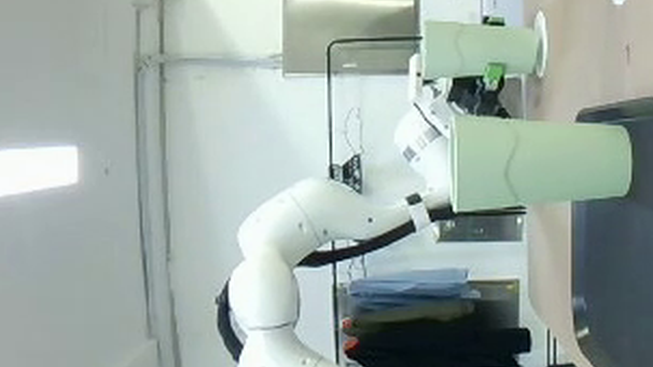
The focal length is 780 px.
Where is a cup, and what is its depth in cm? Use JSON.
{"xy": [511, 162], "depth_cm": 65.9}
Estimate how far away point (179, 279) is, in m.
4.439
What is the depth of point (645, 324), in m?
0.633
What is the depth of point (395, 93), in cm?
430.8
